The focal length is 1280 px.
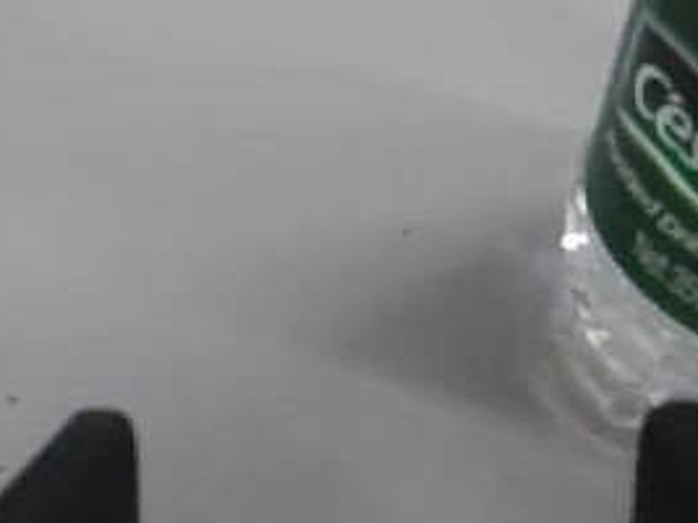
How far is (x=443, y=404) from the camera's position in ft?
0.64

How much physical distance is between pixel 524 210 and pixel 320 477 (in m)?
0.06

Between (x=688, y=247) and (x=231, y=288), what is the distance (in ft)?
0.25

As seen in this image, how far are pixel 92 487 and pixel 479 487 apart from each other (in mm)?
92

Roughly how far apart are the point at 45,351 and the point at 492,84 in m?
0.10

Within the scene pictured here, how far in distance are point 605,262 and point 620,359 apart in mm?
15

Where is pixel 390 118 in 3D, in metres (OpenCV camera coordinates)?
(0.008, -0.026, 0.230)

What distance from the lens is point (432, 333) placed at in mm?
202

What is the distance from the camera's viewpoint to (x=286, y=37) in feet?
0.79

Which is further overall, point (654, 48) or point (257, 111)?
point (257, 111)

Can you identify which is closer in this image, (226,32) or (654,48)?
(654,48)

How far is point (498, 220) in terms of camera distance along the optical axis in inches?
8.54

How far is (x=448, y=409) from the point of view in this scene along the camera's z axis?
0.19 m

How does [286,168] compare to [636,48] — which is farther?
[286,168]

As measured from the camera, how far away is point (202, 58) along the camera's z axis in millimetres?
236

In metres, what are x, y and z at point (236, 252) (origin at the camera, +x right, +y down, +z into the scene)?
(-0.018, -0.002, 0.209)

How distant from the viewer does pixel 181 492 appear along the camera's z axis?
18.2 centimetres

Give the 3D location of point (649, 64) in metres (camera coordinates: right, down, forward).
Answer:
(0.037, -0.024, 0.154)

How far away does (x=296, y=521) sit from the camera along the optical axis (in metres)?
0.18

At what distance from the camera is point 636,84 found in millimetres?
158

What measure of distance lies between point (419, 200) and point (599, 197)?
48 millimetres
